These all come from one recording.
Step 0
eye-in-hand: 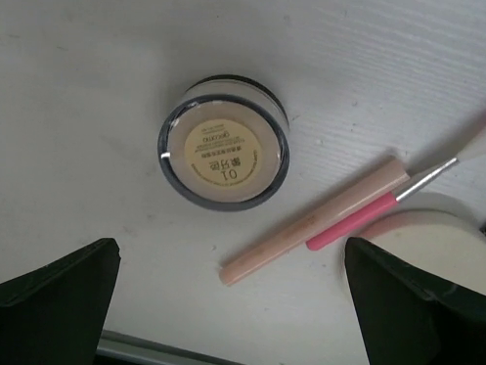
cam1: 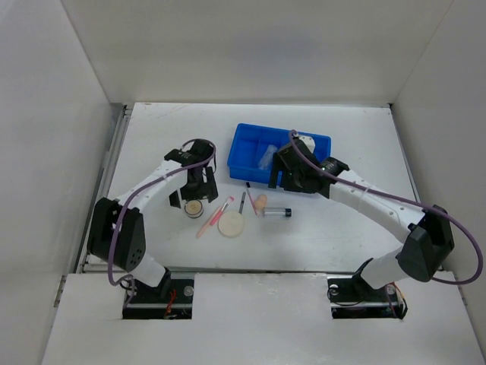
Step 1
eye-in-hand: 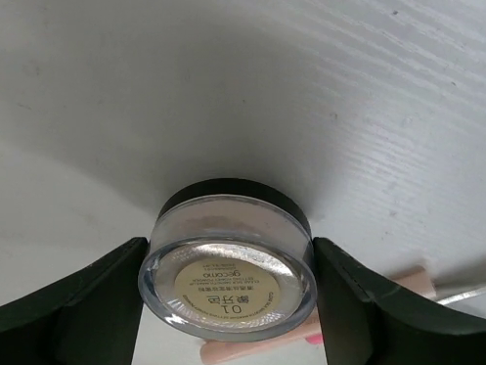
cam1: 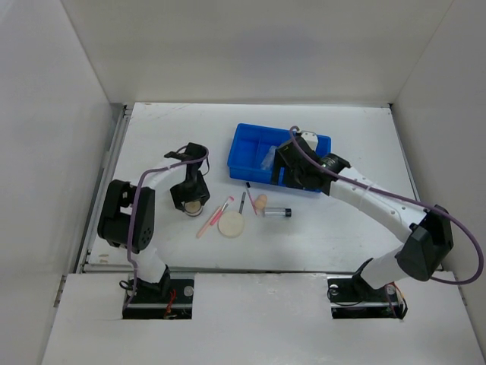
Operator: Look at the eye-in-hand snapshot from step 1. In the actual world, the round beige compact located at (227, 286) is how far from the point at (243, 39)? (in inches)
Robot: 3
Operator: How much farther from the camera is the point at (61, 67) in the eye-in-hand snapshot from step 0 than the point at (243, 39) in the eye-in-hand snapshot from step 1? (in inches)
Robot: 3
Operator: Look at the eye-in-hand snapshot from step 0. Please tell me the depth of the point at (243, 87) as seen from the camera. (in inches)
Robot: 7
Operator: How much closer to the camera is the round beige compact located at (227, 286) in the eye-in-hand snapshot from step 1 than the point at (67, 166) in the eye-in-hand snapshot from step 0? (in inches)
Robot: 4
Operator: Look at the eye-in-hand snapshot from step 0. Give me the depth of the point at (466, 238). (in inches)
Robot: 8
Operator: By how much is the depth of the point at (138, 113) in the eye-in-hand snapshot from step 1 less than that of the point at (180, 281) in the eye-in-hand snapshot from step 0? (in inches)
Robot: 5
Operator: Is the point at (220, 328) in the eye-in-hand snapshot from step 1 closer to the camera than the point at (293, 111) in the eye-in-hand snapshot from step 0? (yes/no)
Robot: Yes
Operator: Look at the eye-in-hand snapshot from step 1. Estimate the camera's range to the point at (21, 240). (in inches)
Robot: 7
